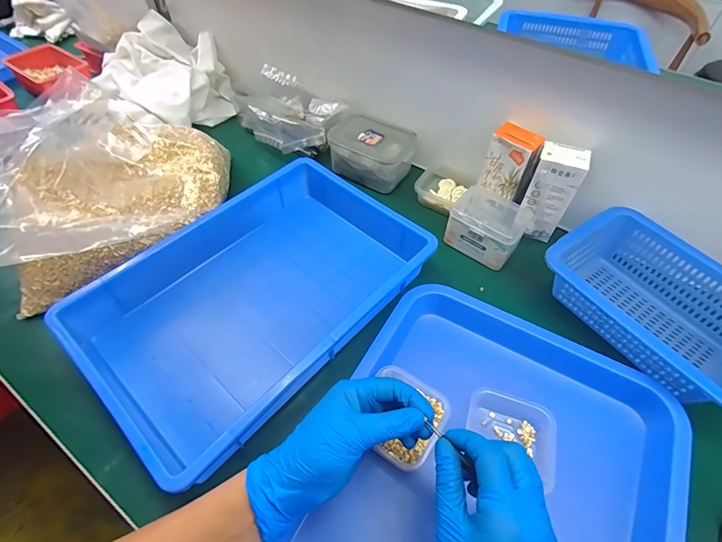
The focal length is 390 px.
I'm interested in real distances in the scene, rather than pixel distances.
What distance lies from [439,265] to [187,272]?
14.22 inches

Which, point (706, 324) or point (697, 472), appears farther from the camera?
point (706, 324)

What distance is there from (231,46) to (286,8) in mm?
183

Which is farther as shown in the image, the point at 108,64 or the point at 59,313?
the point at 108,64

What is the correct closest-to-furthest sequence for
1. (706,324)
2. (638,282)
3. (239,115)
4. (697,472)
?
(697,472) → (706,324) → (638,282) → (239,115)

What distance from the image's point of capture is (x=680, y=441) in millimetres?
358

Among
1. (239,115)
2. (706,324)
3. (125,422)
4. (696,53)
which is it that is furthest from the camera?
(696,53)

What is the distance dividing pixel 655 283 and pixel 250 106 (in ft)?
2.083

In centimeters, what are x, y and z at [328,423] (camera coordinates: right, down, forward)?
(-2.4, 11.2, 28.7)

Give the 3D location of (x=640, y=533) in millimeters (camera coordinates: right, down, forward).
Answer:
(239, 225, 334)

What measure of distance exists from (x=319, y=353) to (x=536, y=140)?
367mm

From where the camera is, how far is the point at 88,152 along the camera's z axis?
1.630 ft

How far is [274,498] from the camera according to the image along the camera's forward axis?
278 millimetres

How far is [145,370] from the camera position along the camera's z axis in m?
0.422

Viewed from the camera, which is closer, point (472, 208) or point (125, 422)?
point (125, 422)

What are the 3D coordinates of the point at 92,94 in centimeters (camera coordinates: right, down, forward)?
(-30.5, -20.0, 44.5)

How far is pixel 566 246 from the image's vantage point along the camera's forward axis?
455mm

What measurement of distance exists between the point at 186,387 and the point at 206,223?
0.198m

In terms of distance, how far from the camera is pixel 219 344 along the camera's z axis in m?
0.447

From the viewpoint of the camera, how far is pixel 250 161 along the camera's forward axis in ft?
2.299

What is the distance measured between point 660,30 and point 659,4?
9.7 cm

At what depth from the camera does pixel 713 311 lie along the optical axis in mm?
452

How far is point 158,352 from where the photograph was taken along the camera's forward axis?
0.436 metres
